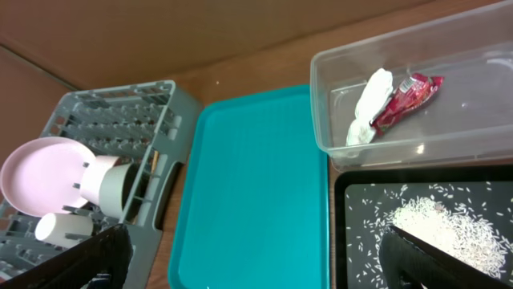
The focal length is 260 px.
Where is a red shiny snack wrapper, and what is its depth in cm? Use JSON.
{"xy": [418, 88], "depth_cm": 43.3}
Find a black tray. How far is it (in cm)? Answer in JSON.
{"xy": [466, 177], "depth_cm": 35.9}
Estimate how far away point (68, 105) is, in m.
0.816
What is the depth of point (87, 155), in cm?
65.2
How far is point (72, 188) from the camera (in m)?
0.634
